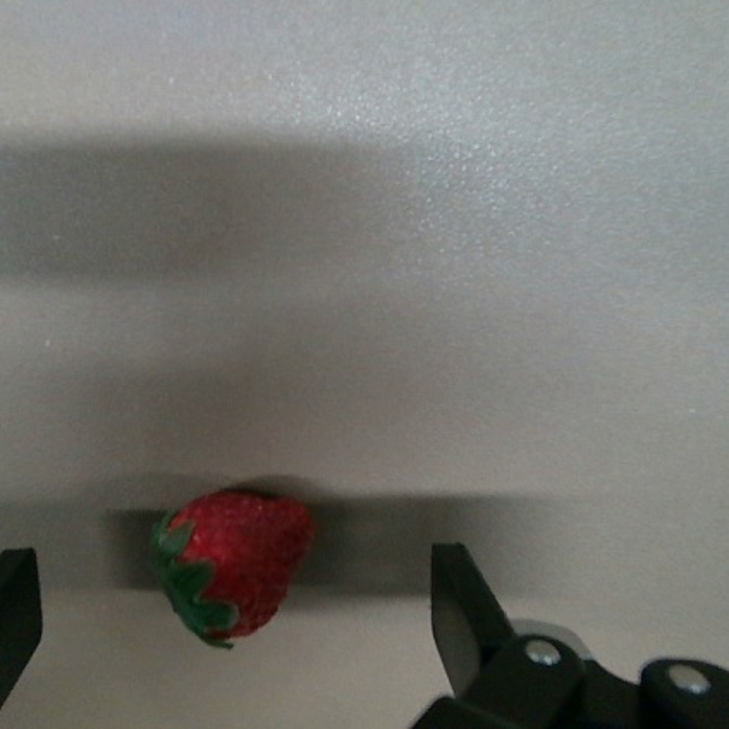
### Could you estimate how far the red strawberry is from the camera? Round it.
0.14 m

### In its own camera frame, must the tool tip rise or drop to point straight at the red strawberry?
up

